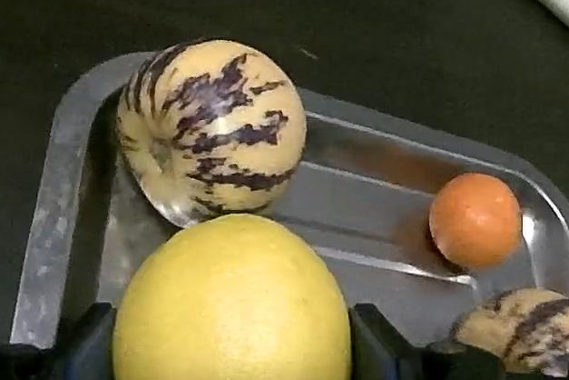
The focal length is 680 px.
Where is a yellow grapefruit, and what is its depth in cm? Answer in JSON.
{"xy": [232, 344], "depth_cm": 11.8}
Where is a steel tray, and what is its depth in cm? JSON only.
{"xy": [78, 163], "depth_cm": 18.5}
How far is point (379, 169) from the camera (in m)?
0.240
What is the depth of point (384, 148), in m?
0.237
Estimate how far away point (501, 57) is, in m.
0.321
